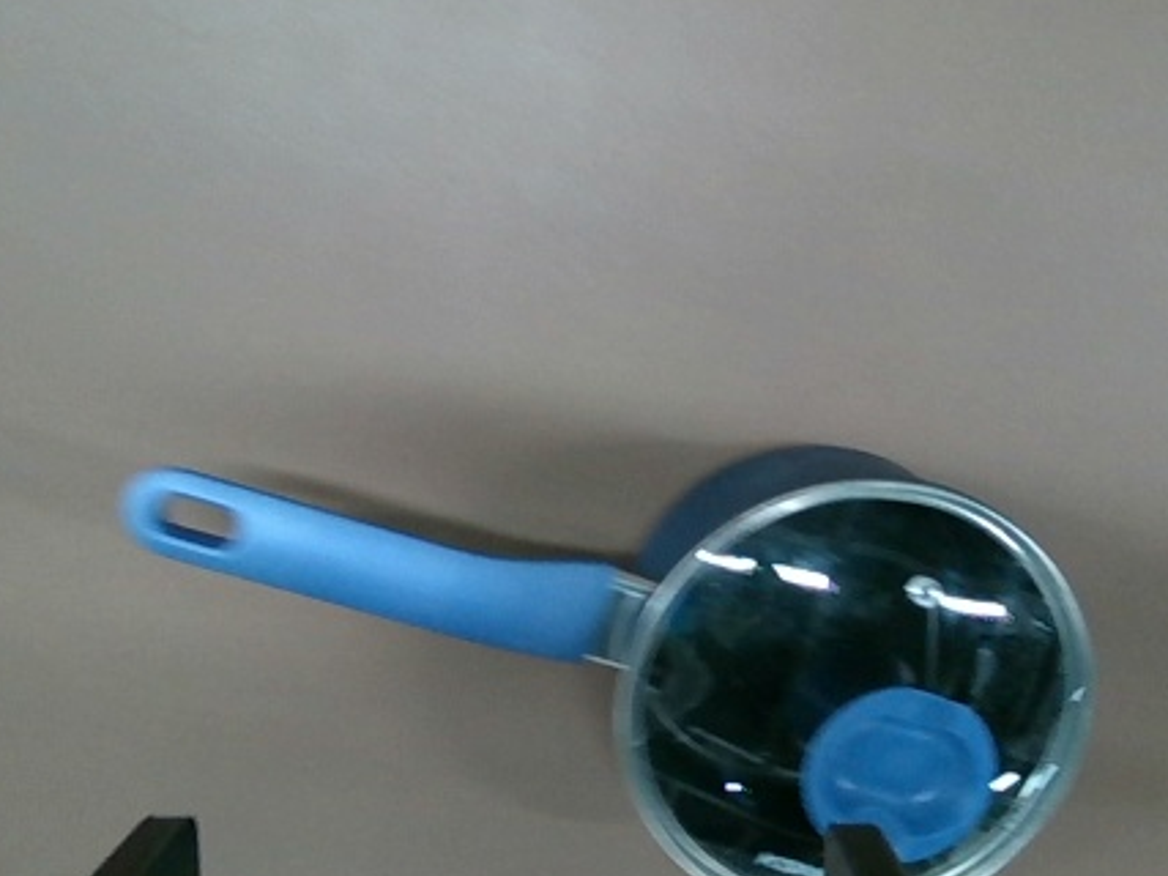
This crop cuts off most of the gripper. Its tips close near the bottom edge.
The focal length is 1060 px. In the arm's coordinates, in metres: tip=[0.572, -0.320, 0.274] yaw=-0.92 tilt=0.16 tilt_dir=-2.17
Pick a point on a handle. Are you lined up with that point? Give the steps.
Handle: pixel (548, 609)
Going straight down, the gripper lands at: (521, 428)
Offset right in the image ≈ 0.007 m
Offset up in the image ≈ -0.045 m
Image right, in the arm's axes = (cos(yaw), sin(yaw)) = (cos(-0.92), sin(-0.92)) = (0.606, -0.796)
Image up, in the arm's axes = (-sin(yaw), cos(yaw)) = (0.796, 0.606)
Move = offset right × image right + offset up × image up = 0.007 × (0.606, -0.796) + (-0.045) × (0.796, 0.606) = (-0.032, -0.033) m
Target = tip + move = (0.572, -0.320) + (-0.032, -0.033) = (0.540, -0.353) m
Length of the move = √((-0.032)² + (-0.033)²) = 0.046 m
Lined up (within 0.02 m)? 0.046 ≥ 0.02, so no
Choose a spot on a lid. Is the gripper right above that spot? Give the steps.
Lid: pixel (843, 595)
Going straight down, the gripper lands at: (521, 428)
Offset right in the image ≈ 0.110 m
Offset up in the image ≈ -0.042 m
Image right, in the arm's axes = (cos(yaw), sin(yaw)) = (cos(-0.92), sin(-0.92)) = (0.606, -0.796)
Image up, in the arm's axes = (-sin(yaw), cos(yaw)) = (0.796, 0.606)
Move = offset right × image right + offset up × image up = 0.110 × (0.606, -0.796) + (-0.042) × (0.796, 0.606) = (0.033, -0.113) m
Target = tip + move = (0.572, -0.320) + (0.033, -0.113) = (0.605, -0.433) m
Length of the move = √(0.033² + (-0.113)²) = 0.118 m
Lined up (within 0.02 m)? 0.118 ≥ 0.02, so no
